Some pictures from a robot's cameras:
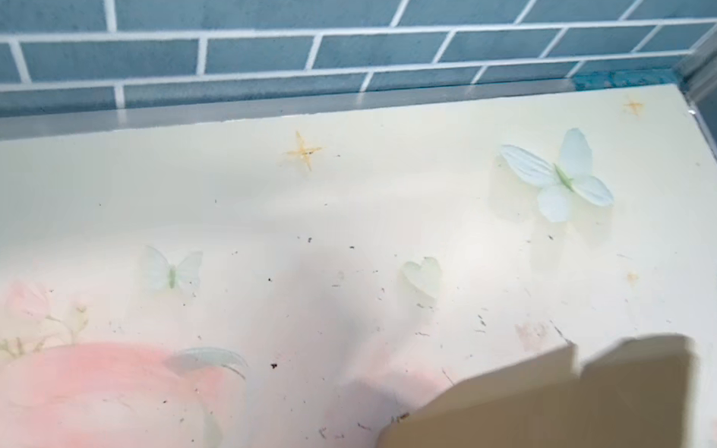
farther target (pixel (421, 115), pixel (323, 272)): pixel (421, 115)
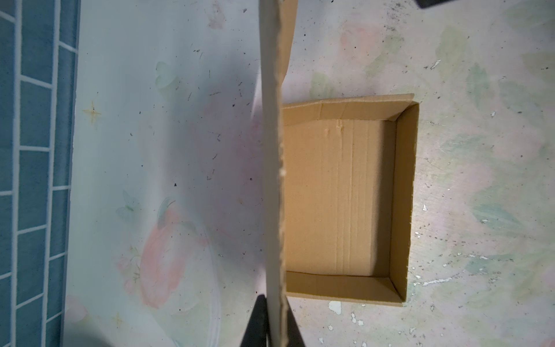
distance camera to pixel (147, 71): 28.5 centimeters
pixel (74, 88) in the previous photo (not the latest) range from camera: 39.6 centimeters
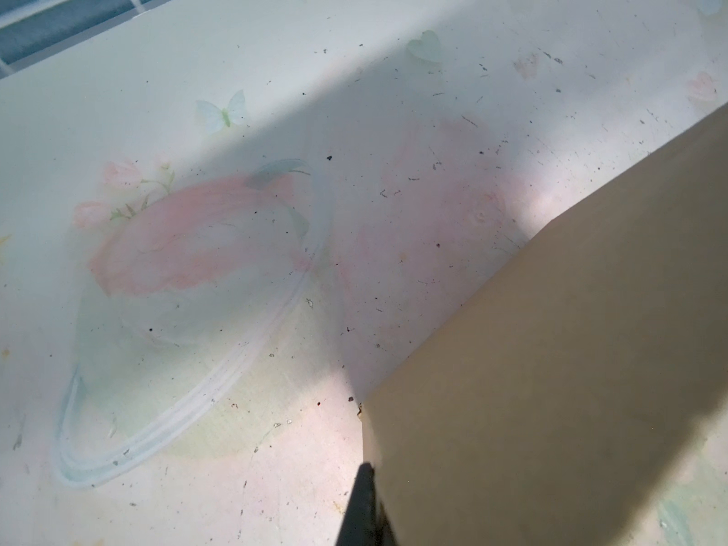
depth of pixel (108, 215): 25.8 centimeters
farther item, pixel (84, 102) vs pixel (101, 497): pixel (84, 102)
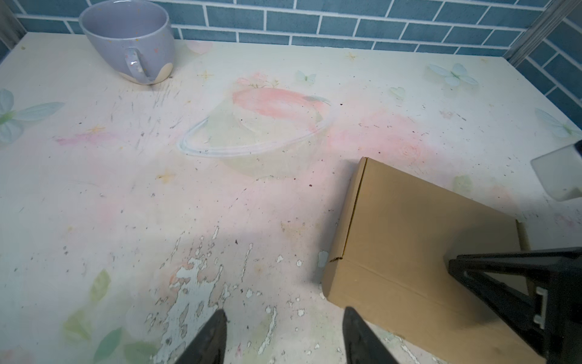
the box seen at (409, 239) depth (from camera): 22.6 centimeters
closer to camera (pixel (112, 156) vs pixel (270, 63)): pixel (112, 156)
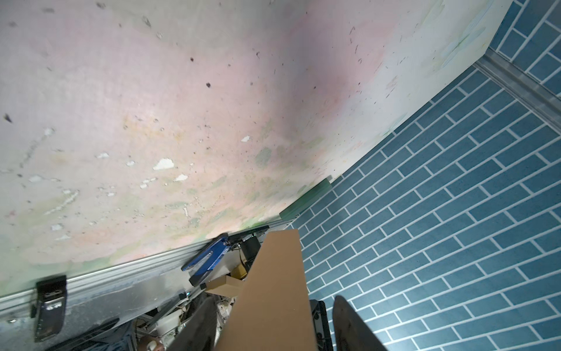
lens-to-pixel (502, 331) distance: 54.6 centimeters
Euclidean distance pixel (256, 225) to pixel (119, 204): 44.5 centimeters
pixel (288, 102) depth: 24.8 centimeters
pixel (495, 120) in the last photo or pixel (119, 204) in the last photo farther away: pixel (495, 120) in the last photo
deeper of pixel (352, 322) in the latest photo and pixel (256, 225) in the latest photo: pixel (256, 225) in the latest photo
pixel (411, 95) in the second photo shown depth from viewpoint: 20.0 centimeters
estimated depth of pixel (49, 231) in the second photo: 35.0 centimeters
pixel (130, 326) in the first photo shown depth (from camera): 32.9 centimeters
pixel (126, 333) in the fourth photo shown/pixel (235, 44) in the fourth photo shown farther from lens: pixel (235, 44) in the fourth photo shown
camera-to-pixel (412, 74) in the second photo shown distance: 22.2 centimeters
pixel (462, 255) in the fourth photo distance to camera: 21.2 centimeters
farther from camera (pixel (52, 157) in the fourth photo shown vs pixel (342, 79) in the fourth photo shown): pixel (342, 79) in the fourth photo shown
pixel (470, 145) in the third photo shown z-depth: 29.4 centimeters
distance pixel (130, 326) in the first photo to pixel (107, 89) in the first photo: 18.5 centimeters
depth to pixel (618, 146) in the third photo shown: 30.6 centimeters
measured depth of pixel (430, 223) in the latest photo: 62.8 centimeters
